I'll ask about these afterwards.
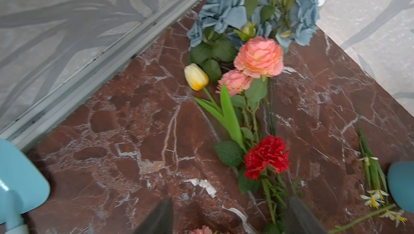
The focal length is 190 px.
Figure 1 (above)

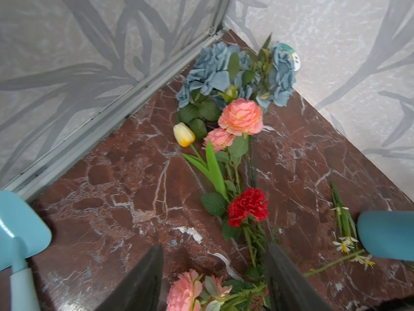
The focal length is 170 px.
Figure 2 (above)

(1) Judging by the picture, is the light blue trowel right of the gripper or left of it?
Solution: left
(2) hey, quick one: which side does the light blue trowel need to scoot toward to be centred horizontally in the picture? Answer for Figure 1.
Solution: right
